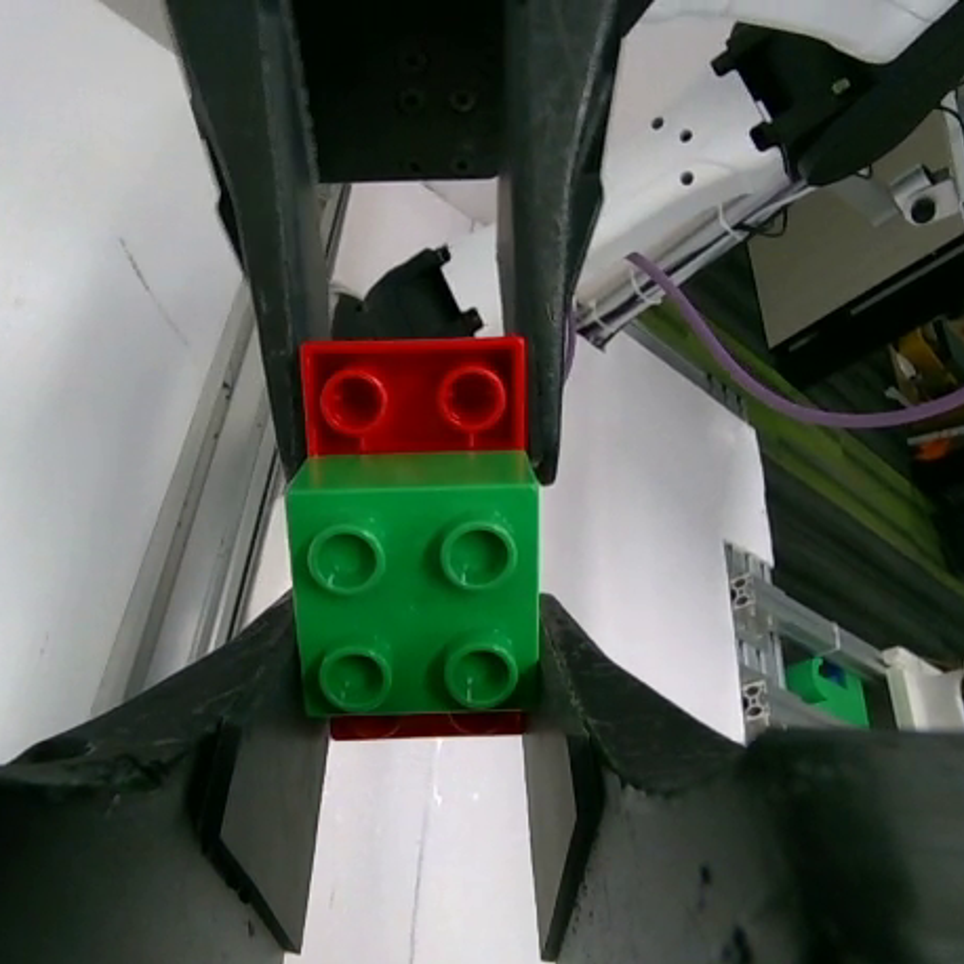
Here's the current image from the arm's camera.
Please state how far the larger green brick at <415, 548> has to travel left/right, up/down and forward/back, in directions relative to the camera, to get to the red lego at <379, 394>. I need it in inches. left 0.2 inches, then up 0.8 inches, then forward 0.3 inches
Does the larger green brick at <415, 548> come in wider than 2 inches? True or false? false
